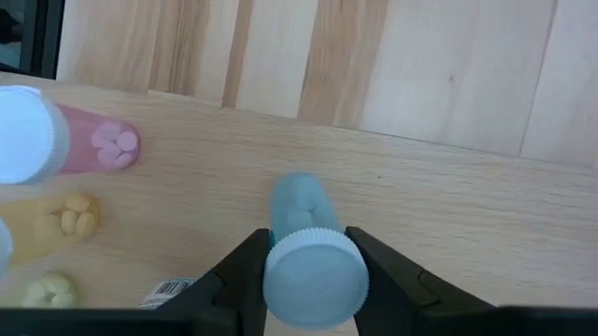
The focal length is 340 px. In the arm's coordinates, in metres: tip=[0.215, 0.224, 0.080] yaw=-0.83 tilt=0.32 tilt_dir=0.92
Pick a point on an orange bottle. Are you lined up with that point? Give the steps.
Orange bottle: at (3, 235)
Spot straight below the gripper: (306, 244)
Error right in the image ≈ -0.088 m
Error up in the image ≈ 0.005 m
Image right, in the arm's axes = (cos(yaw), sin(yaw)) = (cos(-0.83), sin(-0.83)) = (0.675, -0.738)
Image up, in the arm's axes = (-sin(yaw), cos(yaw)) = (0.738, 0.675)
Move = error right · image right + error up · image up = -0.088 · (0.675, -0.738) + 0.005 · (0.738, 0.675) = (-0.056, 0.068) m
Target = tip + move = (0.215, 0.224) + (-0.056, 0.068) = (0.159, 0.292) m
Length of the move = √((-0.056)² + 0.068²) = 0.088 m
Lined up (within 0.02 m)? 0.088 ≥ 0.02, so no
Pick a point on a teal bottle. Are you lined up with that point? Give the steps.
Teal bottle: at (310, 257)
Spot straight below the gripper: (306, 244)
Error right in the image ≈ 0.000 m
Error up in the image ≈ 0.003 m
Image right, in the arm's axes = (cos(yaw), sin(yaw)) = (cos(-0.83), sin(-0.83)) = (0.675, -0.738)
Image up, in the arm's axes = (-sin(yaw), cos(yaw)) = (0.738, 0.675)
Move = error right · image right + error up · image up = 0.000 · (0.675, -0.738) + 0.003 · (0.738, 0.675) = (0.002, 0.002) m
Target = tip + move = (0.215, 0.224) + (0.002, 0.002) = (0.217, 0.226) m
Length of the move = √(0.002² + 0.002²) = 0.003 m
Lined up (within 0.02 m)? 0.003 < 0.02, so yes
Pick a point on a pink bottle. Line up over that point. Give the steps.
Pink bottle: at (39, 138)
Spot straight below the gripper: (306, 244)
Error right in the image ≈ -0.071 m
Error up in the image ≈ 0.031 m
Image right, in the arm's axes = (cos(yaw), sin(yaw)) = (cos(-0.83), sin(-0.83)) = (0.675, -0.738)
Image up, in the arm's axes = (-sin(yaw), cos(yaw)) = (0.738, 0.675)
Move = error right · image right + error up · image up = -0.071 · (0.675, -0.738) + 0.031 · (0.738, 0.675) = (-0.025, 0.073) m
Target = tip + move = (0.215, 0.224) + (-0.025, 0.073) = (0.190, 0.297) m
Length of the move = √((-0.025)² + 0.073²) = 0.077 m
Lined up before moving (within 0.02 m)? 0.077 ≥ 0.02, so no
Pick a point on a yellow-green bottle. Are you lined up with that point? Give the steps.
Yellow-green bottle: at (49, 292)
Spot straight below the gripper: (306, 244)
Error right in the image ≈ -0.112 m
Error up in the image ≈ -0.030 m
Image right, in the arm's axes = (cos(yaw), sin(yaw)) = (cos(-0.83), sin(-0.83)) = (0.675, -0.738)
Image up, in the arm's axes = (-sin(yaw), cos(yaw)) = (0.738, 0.675)
Move = error right · image right + error up · image up = -0.112 · (0.675, -0.738) + (-0.030) · (0.738, 0.675) = (-0.098, 0.062) m
Target = tip + move = (0.215, 0.224) + (-0.098, 0.062) = (0.117, 0.286) m
Length of the move = √((-0.098)² + 0.062²) = 0.116 m
Lined up (within 0.02 m)? 0.116 ≥ 0.02, so no
